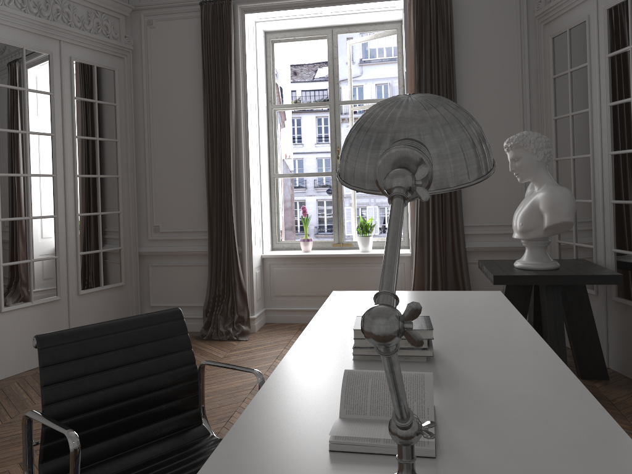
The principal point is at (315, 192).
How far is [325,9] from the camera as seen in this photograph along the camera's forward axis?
17.0 ft

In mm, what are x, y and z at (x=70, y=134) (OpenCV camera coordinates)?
(-2076, -493, 4604)

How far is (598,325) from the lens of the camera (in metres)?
3.94

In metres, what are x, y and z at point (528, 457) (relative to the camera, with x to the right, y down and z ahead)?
(0.44, 0.54, 1.12)

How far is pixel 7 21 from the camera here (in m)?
4.10

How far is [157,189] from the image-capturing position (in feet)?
17.4

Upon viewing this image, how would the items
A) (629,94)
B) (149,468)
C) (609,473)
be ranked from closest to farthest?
(609,473) → (149,468) → (629,94)

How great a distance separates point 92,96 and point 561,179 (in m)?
4.04

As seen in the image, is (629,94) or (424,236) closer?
(629,94)

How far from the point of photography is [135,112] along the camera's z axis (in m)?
5.35

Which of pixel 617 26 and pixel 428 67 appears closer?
pixel 617 26

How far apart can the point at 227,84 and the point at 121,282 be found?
210 centimetres

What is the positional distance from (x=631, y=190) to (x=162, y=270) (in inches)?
158

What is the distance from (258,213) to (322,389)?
154 inches

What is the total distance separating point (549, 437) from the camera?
1205mm

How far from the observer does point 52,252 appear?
14.5 feet

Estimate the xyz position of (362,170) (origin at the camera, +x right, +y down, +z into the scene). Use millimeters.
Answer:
(61, -29, 720)

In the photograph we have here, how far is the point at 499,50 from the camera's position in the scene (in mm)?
4766

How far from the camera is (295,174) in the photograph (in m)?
5.75

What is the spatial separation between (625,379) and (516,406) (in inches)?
110

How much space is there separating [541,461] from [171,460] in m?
1.06

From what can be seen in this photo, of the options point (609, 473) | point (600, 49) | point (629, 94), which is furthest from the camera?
point (600, 49)

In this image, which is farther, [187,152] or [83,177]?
[187,152]
